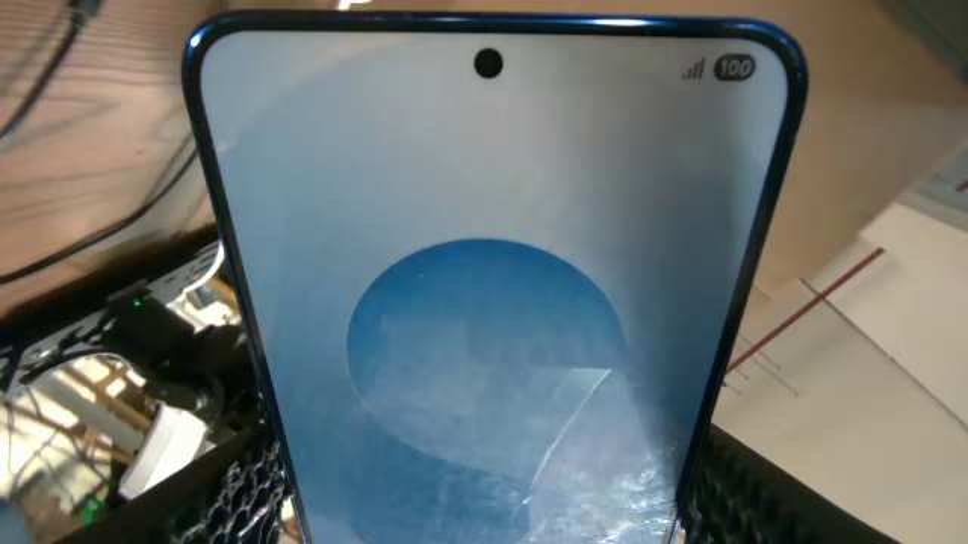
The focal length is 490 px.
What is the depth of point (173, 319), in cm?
48.2
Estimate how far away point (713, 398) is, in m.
0.080
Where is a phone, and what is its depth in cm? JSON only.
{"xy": [495, 176], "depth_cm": 6.7}
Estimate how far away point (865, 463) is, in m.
2.471
